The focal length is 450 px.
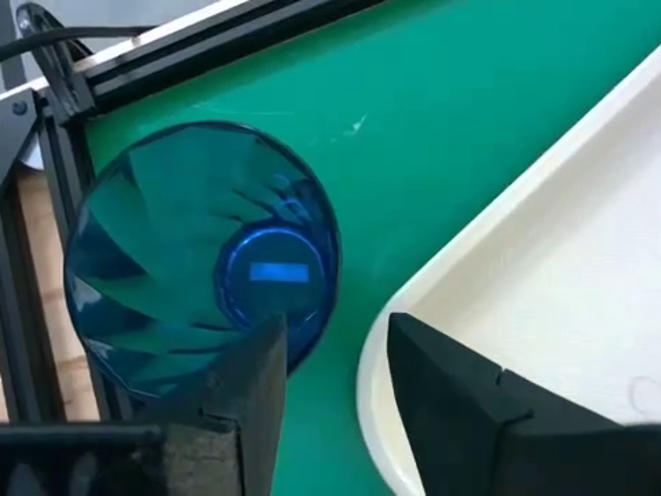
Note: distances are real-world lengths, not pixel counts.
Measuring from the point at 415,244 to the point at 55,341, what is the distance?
0.699 feet

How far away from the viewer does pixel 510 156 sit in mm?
236

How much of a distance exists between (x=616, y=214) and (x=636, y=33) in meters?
0.095

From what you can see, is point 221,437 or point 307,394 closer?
point 221,437

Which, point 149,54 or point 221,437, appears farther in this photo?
point 149,54

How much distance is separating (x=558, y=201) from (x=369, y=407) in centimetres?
13.4

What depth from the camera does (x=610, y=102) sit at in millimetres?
208

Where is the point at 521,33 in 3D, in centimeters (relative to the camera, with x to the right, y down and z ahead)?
(10.0, -11.3, 24.3)

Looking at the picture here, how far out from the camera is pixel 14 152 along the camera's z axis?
24.3 centimetres

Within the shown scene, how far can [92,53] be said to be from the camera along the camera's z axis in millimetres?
260

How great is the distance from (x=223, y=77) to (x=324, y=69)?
0.060 metres

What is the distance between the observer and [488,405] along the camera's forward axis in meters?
0.064

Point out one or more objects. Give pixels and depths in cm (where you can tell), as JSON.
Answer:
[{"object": "metal frame rail", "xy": [6, 276], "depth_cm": 23.9}, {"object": "blue cup", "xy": [198, 262]}]

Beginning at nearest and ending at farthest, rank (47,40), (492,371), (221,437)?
(221,437) < (492,371) < (47,40)

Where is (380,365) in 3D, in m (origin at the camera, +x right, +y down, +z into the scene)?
(0.023, 0.056, 0.213)

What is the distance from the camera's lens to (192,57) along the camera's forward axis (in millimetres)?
250

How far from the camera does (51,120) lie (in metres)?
0.251

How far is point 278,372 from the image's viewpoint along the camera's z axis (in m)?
0.085
